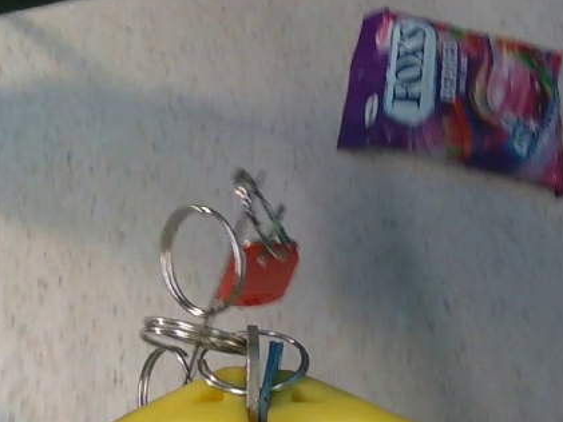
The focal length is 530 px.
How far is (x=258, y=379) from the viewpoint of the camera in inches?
3.30

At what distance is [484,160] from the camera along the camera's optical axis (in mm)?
375

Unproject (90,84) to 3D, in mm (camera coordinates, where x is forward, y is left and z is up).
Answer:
(370, 138, 91)

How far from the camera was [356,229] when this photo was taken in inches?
13.91

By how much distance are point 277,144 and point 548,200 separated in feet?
0.66

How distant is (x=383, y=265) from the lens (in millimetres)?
345

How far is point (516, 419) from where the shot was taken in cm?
31.5

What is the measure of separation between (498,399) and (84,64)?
35.7cm

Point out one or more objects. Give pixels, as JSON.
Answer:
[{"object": "keys", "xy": [258, 273]}]

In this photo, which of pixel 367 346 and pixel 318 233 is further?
pixel 318 233

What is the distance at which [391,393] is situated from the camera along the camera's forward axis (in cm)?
31.0

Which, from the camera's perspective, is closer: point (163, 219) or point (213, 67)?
point (163, 219)

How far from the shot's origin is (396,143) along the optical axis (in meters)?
0.37

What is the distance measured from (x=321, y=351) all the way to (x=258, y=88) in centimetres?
19.7

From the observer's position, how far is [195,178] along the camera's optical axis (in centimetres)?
35.0

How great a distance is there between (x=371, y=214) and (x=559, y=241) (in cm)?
13.6

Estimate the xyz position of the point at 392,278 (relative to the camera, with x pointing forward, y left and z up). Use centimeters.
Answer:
(34.2, -7.1, -4.3)

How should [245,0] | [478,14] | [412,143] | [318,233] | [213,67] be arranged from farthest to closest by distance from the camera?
[478,14]
[245,0]
[213,67]
[412,143]
[318,233]
